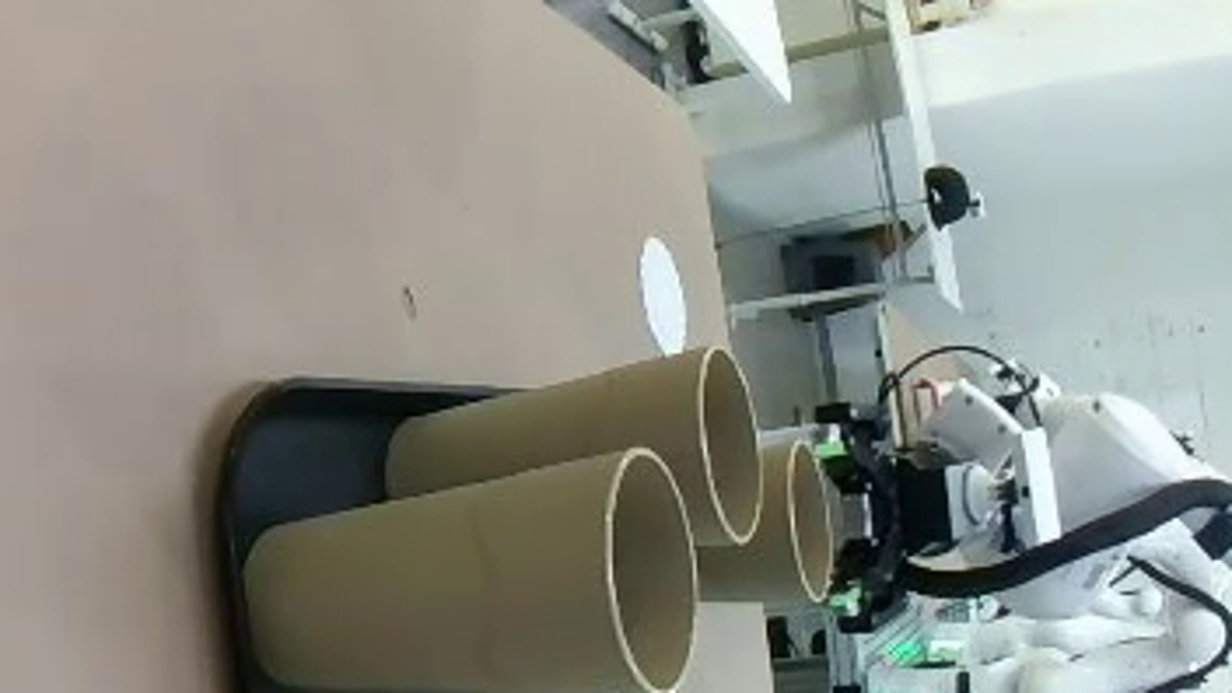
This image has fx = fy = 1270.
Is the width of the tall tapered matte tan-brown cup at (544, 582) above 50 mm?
yep
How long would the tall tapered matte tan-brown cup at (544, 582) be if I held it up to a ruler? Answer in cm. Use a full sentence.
The estimated length of the tall tapered matte tan-brown cup at (544, 582) is 17.0 cm.
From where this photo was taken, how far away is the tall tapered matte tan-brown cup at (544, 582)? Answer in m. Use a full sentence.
Along the camera's viewing axis, the tall tapered matte tan-brown cup at (544, 582) is 0.409 m out.
